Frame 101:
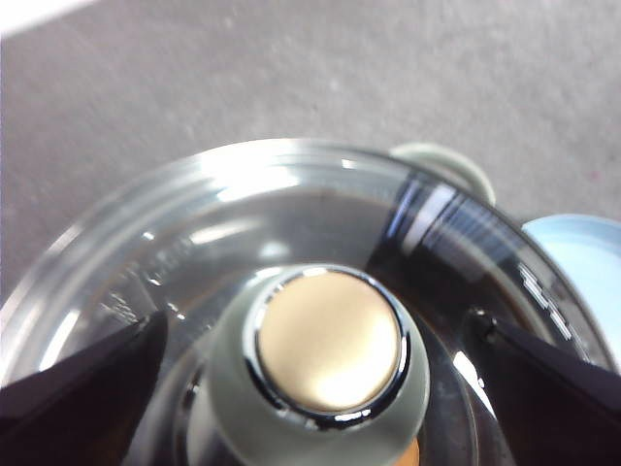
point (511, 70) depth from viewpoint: 0.49 m.
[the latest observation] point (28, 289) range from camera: 0.18 m.
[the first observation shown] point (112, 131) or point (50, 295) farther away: Point (112, 131).
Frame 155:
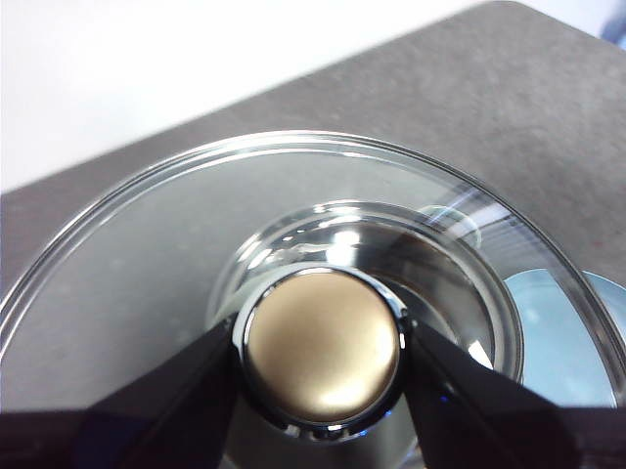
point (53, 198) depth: 0.61 m.
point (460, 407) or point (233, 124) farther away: Point (233, 124).
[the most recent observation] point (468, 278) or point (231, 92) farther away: Point (231, 92).
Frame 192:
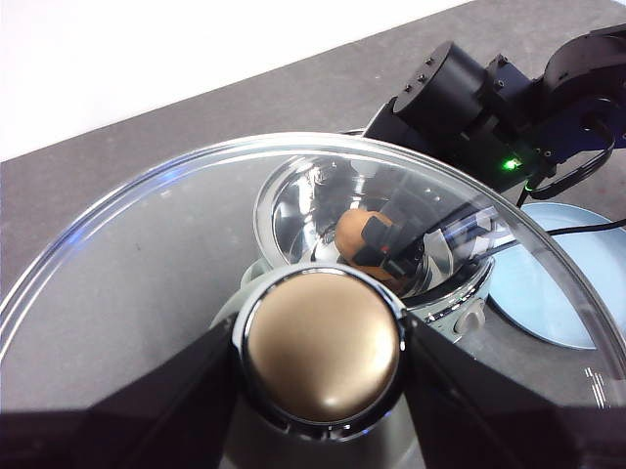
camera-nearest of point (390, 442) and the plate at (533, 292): Point (390, 442).
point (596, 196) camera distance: 0.61 m.
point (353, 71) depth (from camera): 0.81 m.
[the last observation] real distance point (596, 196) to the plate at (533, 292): 0.20 m.
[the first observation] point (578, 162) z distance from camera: 0.43 m.
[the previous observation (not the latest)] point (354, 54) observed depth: 0.83 m.
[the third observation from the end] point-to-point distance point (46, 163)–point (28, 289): 0.24 m.
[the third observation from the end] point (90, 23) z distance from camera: 0.47 m.
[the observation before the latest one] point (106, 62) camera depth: 0.59 m.
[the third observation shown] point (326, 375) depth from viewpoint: 0.10 m.
